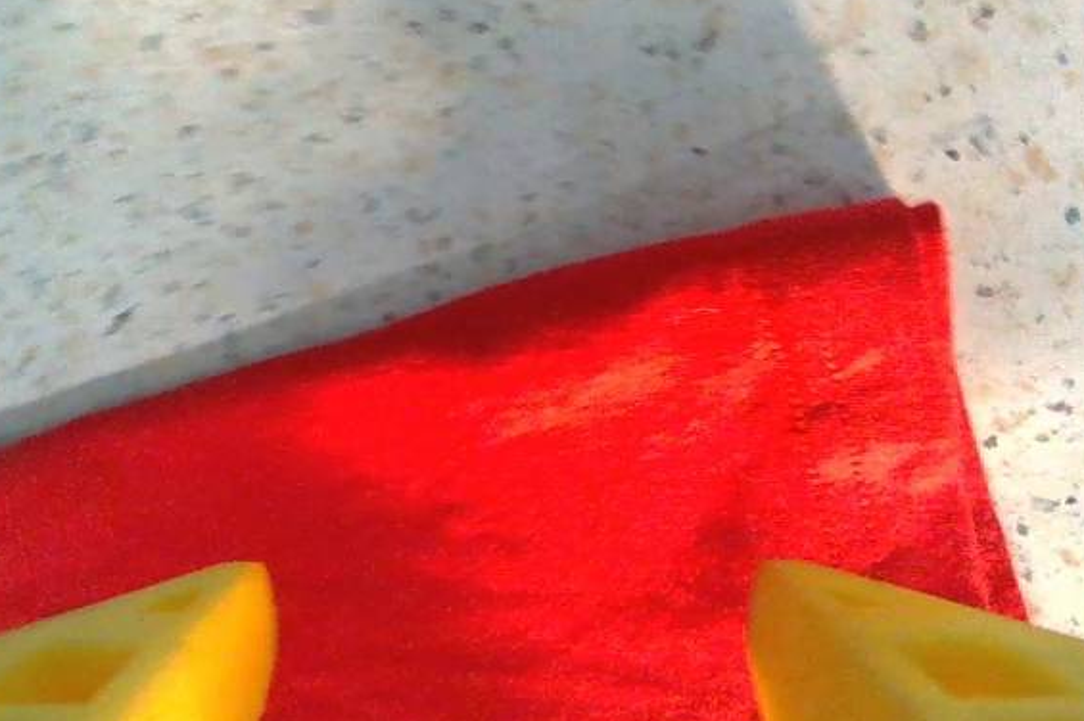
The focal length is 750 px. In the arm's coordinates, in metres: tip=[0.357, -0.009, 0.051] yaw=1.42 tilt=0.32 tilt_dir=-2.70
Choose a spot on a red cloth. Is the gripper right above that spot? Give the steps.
Red cloth: pixel (511, 501)
Where the gripper would land: (546, 491)
Error right in the picture: about -0.006 m
Error up in the picture: about -0.003 m
Picture right, in the arm's axes = (cos(yaw), sin(yaw)) = (cos(1.42), sin(1.42)) = (0.150, 0.989)
Picture up, in the arm's axes = (-sin(yaw), cos(yaw)) = (-0.989, 0.150)
Move = error right * picture right + error up * picture up = -0.006 * (0.150, 0.989) + (-0.003) * (-0.989, 0.150) = (0.002, -0.006) m
New position = tip + move = (0.357, -0.009) + (0.002, -0.006) = (0.359, -0.015) m
Distance to move = sqrt(0.002^2 + (-0.006)^2) = 0.006 m
Lined up (within 0.02 m)? 0.006 < 0.02, so yes
